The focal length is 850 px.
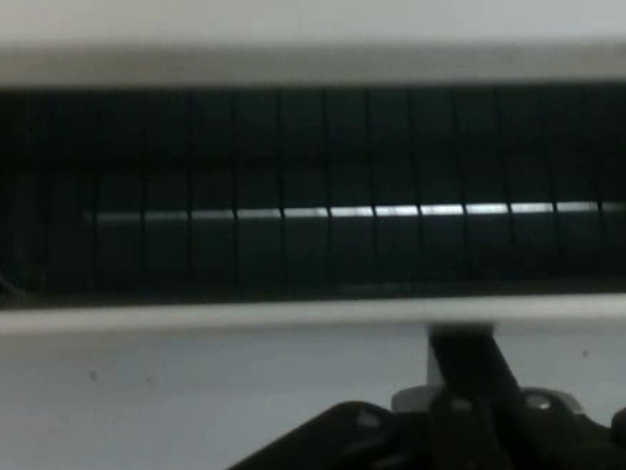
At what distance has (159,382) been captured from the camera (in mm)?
447

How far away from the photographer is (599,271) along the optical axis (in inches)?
17.78

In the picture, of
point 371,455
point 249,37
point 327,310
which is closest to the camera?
point 371,455

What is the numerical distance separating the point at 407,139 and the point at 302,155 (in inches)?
2.31

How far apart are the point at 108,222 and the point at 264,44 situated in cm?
30.0

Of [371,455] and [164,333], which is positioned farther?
[164,333]

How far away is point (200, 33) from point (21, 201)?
311mm

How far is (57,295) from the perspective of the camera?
0.440 m

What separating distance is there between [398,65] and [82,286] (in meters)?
0.304

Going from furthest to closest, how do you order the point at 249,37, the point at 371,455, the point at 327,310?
the point at 327,310 → the point at 249,37 → the point at 371,455

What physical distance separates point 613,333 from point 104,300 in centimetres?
27.0

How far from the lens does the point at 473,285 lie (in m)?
0.447

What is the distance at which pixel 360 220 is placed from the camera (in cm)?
45.8

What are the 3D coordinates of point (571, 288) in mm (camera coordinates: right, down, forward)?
(135, 28, 448)

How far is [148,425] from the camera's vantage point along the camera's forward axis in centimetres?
44.0

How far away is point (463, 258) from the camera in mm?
452

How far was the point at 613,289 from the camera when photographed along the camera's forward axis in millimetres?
449

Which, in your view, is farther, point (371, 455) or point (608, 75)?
point (608, 75)

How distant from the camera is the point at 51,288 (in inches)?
17.37

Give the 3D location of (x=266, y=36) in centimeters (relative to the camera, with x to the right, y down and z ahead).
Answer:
(-0.9, -4.0, 17.1)

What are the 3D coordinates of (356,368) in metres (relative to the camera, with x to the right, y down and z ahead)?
(0.023, 0.071, 0.452)

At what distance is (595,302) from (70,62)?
0.310 m

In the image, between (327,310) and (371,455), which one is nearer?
(371,455)
